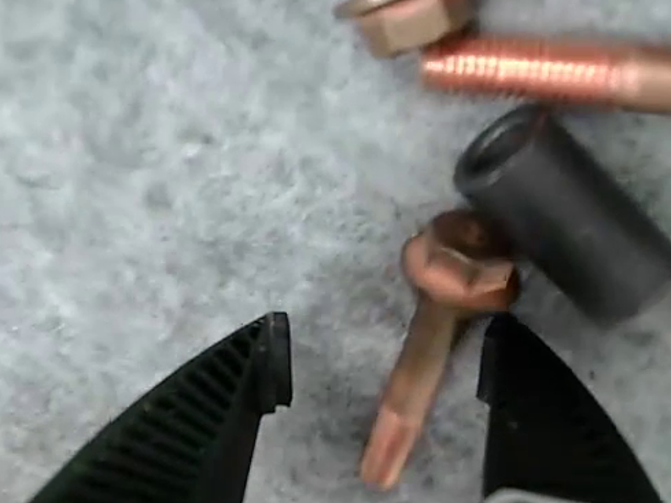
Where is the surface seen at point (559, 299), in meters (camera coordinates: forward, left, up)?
(0.129, -0.045, -0.010)

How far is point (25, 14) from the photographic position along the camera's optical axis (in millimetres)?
108

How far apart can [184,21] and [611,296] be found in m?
0.085

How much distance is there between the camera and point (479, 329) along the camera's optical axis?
134mm

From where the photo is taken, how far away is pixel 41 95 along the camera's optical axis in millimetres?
116

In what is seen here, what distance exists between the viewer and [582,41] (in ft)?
0.326

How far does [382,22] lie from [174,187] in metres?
0.054

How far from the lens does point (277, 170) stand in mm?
119

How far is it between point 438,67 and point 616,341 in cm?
7.2

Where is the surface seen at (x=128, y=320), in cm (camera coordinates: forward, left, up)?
(14.5, 4.9, -1.6)

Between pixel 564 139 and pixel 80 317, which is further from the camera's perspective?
pixel 80 317

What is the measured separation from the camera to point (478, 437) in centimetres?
15.4

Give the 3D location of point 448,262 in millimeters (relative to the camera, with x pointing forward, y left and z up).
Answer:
(109, -19, -2)

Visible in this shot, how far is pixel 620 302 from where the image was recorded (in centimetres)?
10.5

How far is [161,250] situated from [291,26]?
56 mm

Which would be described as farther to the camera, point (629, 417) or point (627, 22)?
point (629, 417)

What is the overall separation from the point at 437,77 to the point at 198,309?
0.074 metres

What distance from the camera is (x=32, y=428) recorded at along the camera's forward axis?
0.173 meters

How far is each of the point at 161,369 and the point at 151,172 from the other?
0.055 m

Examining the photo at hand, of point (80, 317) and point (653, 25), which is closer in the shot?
point (653, 25)

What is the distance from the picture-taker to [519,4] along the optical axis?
99mm
